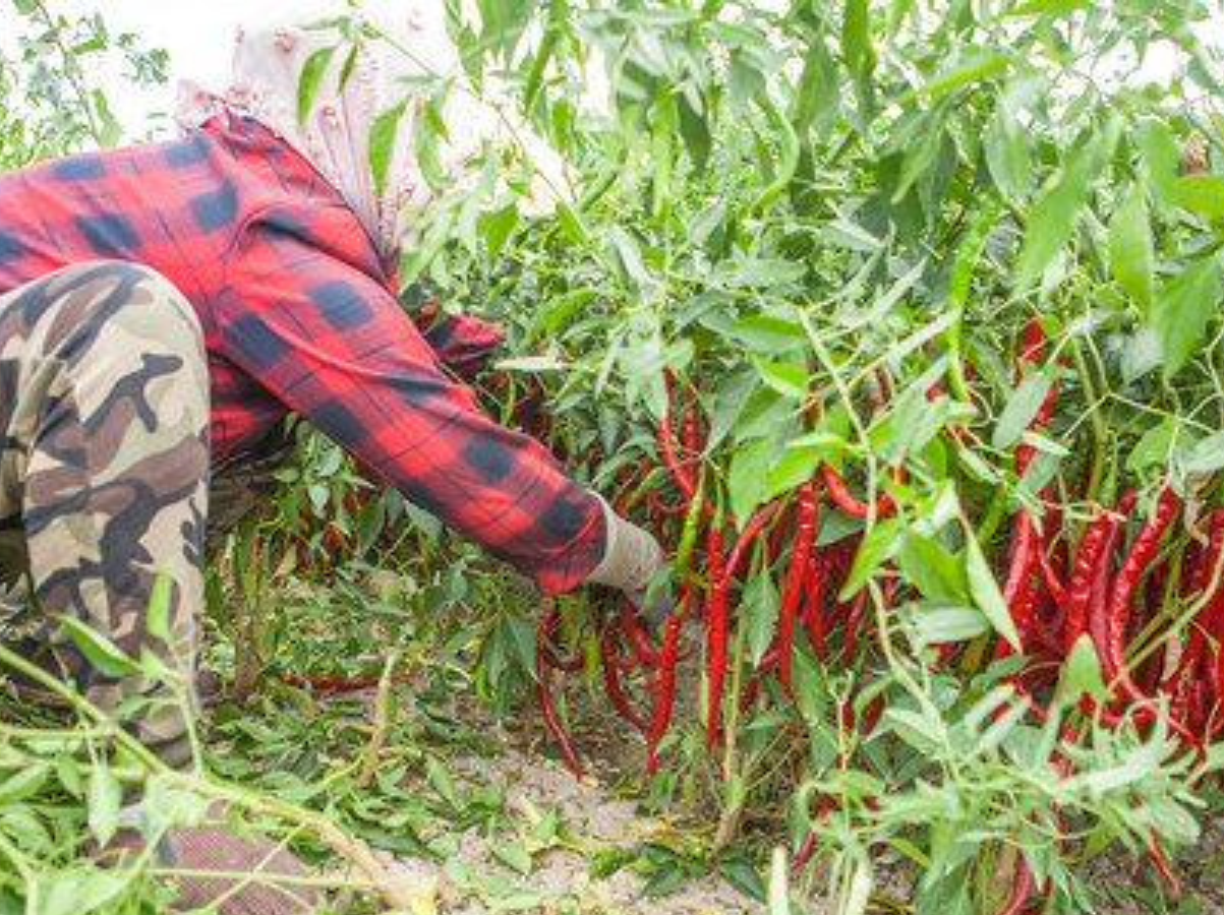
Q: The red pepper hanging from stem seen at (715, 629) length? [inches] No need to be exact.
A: About 7 in.
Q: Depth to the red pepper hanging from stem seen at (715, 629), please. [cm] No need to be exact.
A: About 104 cm.
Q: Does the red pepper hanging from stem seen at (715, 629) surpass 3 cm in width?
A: No.
